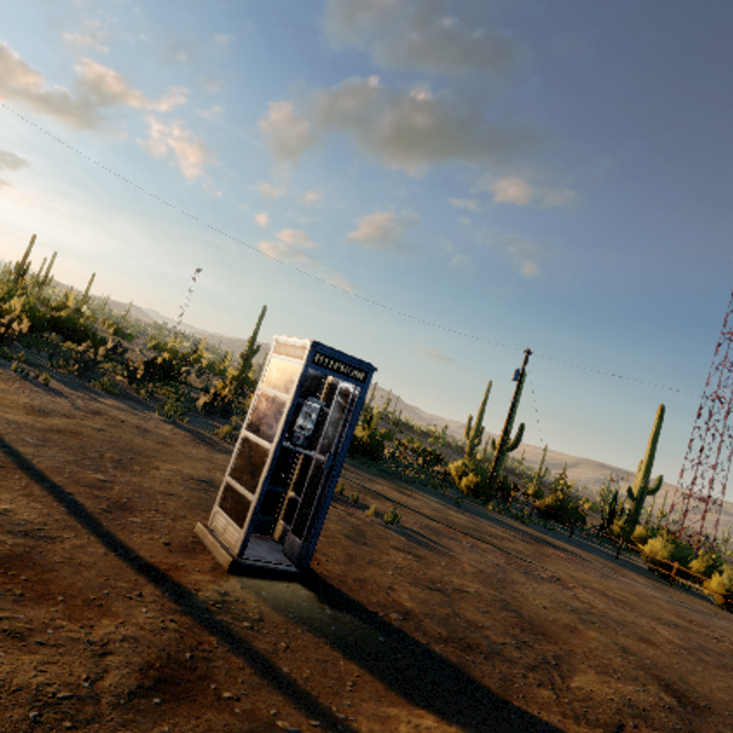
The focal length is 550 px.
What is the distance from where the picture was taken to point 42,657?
11.4ft

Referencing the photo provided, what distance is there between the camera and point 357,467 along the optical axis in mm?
23962

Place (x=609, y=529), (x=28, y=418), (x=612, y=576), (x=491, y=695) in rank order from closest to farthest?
(x=491, y=695) < (x=28, y=418) < (x=612, y=576) < (x=609, y=529)

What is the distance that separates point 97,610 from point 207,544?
7.70 ft

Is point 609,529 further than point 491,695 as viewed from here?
Yes

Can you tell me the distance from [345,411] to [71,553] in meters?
3.26

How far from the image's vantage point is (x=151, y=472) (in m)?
9.28

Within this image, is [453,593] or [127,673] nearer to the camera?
[127,673]

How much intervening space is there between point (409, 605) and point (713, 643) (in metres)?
9.15

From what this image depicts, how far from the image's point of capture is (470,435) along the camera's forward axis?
53191 mm

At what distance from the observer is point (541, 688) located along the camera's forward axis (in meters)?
6.37

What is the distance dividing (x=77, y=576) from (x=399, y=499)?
14.0 meters

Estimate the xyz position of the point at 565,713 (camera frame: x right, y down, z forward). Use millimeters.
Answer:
(1941, 3421, 5945)

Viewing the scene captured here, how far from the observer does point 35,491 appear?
6245mm

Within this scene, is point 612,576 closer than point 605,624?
No

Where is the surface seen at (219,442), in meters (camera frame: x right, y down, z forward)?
(-4.17, 2.12, 15.41)

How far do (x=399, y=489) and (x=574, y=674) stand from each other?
1399 cm

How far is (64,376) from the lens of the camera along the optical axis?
16.6 m

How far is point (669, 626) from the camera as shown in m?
13.0

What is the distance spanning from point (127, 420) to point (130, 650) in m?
10.4

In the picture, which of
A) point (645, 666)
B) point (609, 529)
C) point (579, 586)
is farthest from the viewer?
point (609, 529)

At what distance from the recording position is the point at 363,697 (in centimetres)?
466

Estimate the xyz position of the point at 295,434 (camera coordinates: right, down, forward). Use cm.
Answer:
(-96, 88, 733)
